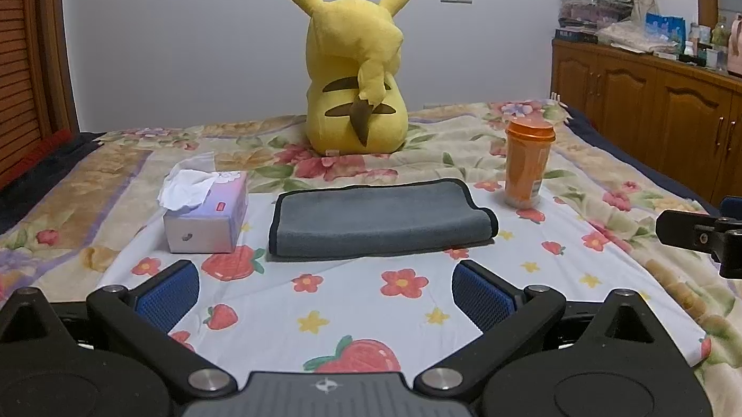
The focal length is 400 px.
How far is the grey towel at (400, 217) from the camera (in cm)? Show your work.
True size ≈ 29.9 cm
Opposite edges: (270, 228), (491, 211)
Size in the image = √((491 − 270)² + (228 − 211)²) = 222 px
Depth = focal length × true size / size in the image = 400 × 29.9 / 222 = 53.9 cm
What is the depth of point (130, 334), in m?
0.071
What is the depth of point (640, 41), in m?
1.214
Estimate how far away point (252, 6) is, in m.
1.684
